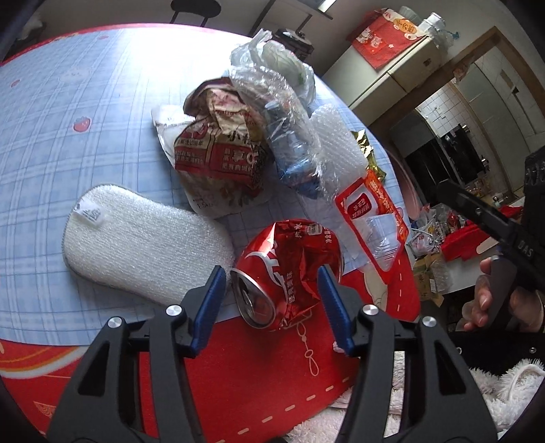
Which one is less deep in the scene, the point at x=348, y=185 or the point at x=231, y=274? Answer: Between the point at x=348, y=185 and the point at x=231, y=274, the one more in the foreground is the point at x=231, y=274.
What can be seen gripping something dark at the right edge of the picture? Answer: It is a person's hand.
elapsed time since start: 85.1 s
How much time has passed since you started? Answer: 85.1 s
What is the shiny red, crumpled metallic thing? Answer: a crushed can
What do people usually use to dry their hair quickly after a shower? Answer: a hair dryer
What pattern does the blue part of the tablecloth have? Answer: It has a checked grid of thin lines.
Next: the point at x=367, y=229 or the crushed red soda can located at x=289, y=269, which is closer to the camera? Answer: The point at x=367, y=229 and the crushed red soda can located at x=289, y=269 differ in depth, and the closer of them is the crushed red soda can located at x=289, y=269.
